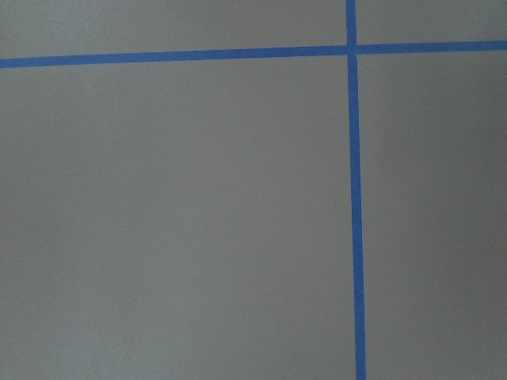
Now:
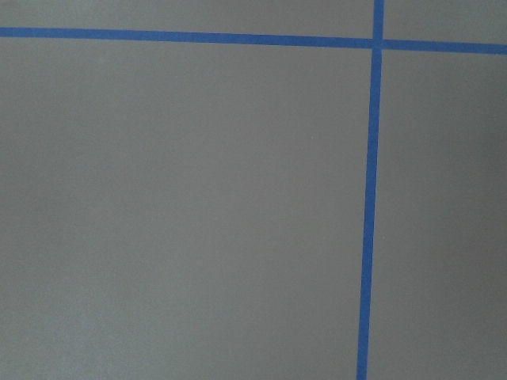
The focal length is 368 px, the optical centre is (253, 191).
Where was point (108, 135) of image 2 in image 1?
[99, 156]
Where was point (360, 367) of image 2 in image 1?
[359, 364]
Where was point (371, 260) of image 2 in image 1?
[361, 258]
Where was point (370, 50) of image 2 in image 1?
[345, 56]
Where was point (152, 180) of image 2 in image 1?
[144, 196]
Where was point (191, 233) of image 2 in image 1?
[185, 245]
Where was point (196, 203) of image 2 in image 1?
[188, 215]
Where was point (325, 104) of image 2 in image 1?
[306, 111]
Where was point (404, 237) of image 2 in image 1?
[392, 234]
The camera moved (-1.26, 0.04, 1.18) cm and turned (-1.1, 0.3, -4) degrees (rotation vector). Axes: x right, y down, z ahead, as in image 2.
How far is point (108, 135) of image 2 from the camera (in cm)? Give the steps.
Same point in image 1: (99, 156)
Lens distortion: small
Corrected for the turn = (99, 156) rotated by (1.1, -0.3, 4) degrees = (99, 138)
Parallax in x = 99 - 108 = -9 px, too small to triangulate
Depth ≈ 36.8 cm
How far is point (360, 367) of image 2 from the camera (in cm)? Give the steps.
Same point in image 1: (359, 364)
Lens distortion: small
Corrected for the turn = (359, 364) rotated by (1.1, -0.3, 4) degrees = (344, 362)
Parallax in x = 344 - 360 = -16 px
Pixels from centre = 344 - 253 = 91 px
Depth = (focal length × move right - pixels from centre × move ahead) / parallax = (368 × (-1.26) - 91 × 1.18) / (-16) = (-463.68 - 107.38) / (-16) = -571.06 / (-16) = 35.7 cm
